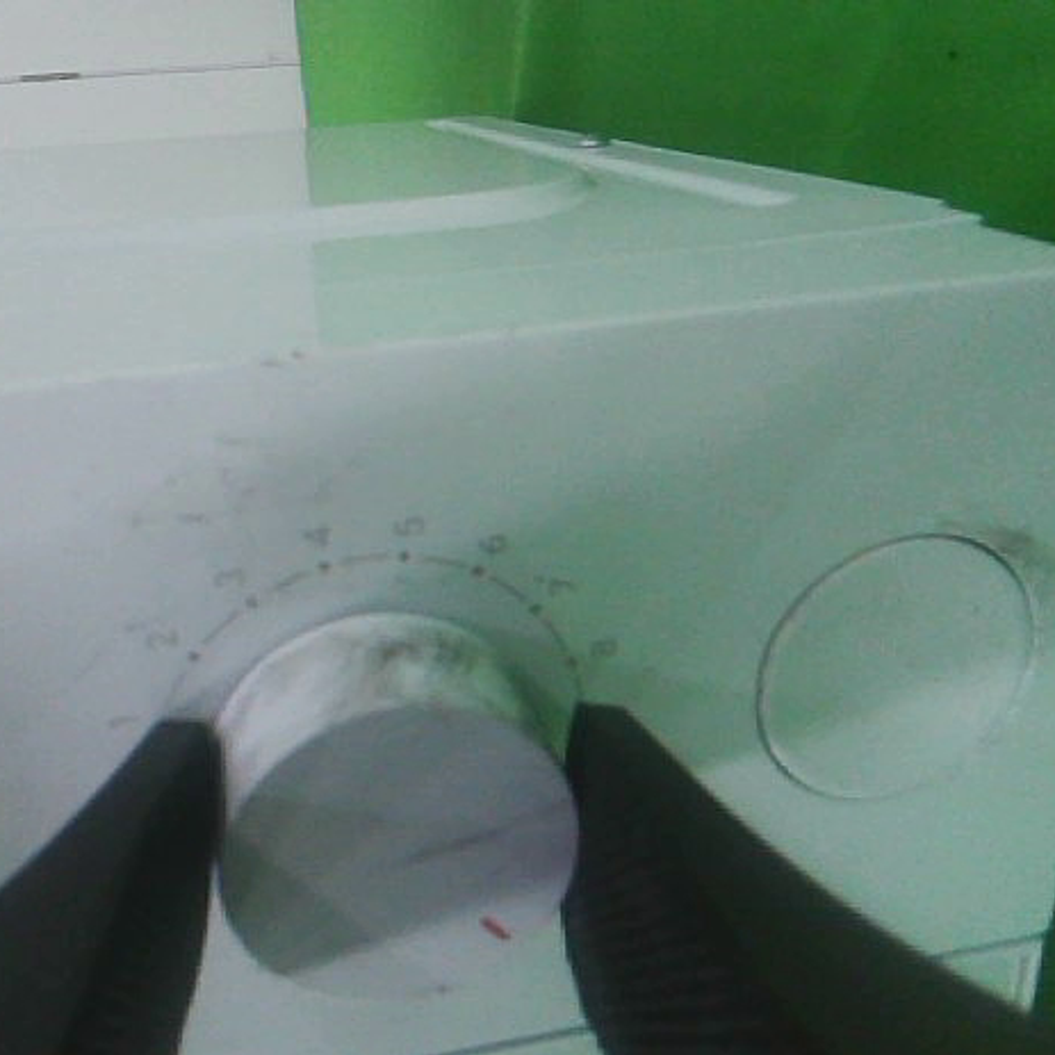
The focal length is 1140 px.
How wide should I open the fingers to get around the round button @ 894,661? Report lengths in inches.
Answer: 1.4 inches
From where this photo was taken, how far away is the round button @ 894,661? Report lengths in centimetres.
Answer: 13.5 centimetres
